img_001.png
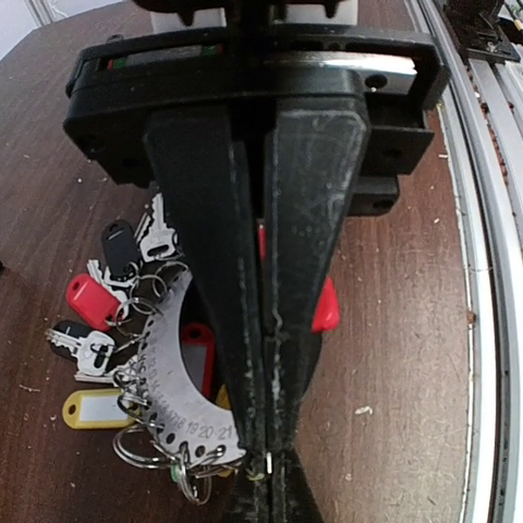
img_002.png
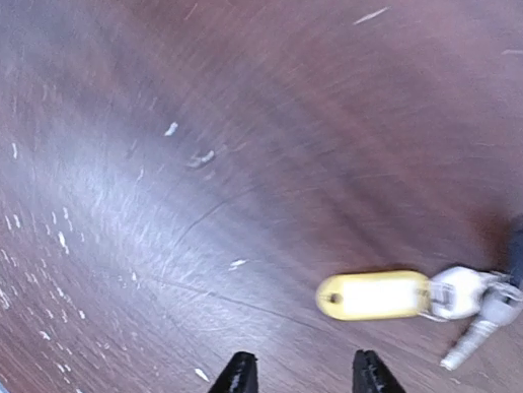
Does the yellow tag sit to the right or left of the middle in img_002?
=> Right
